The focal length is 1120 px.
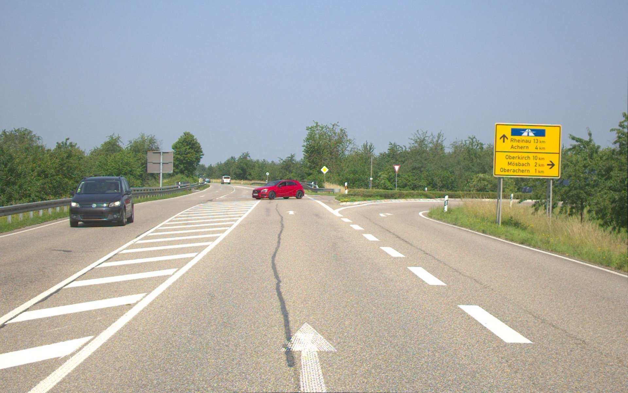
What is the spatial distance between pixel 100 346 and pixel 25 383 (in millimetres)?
1897

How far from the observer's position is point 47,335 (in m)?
11.3

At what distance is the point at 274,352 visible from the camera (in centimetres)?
1037

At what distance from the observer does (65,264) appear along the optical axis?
69.7 feet

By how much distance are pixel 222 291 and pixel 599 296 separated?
5576 mm

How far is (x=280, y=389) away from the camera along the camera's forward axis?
27.8ft

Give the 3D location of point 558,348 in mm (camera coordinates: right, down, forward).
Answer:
(2399, 1507, 10900)

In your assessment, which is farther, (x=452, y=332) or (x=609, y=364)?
(x=452, y=332)

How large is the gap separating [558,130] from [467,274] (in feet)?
64.5

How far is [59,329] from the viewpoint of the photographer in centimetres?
1173

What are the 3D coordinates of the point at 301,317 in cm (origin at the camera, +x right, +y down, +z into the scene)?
(-12, 144, 1297)

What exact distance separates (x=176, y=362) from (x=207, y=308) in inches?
160

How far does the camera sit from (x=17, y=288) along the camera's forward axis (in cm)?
1652

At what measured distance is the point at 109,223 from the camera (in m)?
36.7

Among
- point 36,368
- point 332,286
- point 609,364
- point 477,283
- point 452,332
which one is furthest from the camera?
point 477,283

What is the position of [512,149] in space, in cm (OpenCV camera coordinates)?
(687, -147, 3833)

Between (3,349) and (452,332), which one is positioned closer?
(3,349)

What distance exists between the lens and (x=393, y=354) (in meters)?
10.3

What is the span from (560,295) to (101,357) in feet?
28.0

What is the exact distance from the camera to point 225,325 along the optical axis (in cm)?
1222

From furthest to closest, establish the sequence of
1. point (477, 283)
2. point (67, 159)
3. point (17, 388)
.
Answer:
1. point (67, 159)
2. point (477, 283)
3. point (17, 388)

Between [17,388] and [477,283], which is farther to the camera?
[477,283]

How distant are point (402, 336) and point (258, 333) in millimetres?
1486
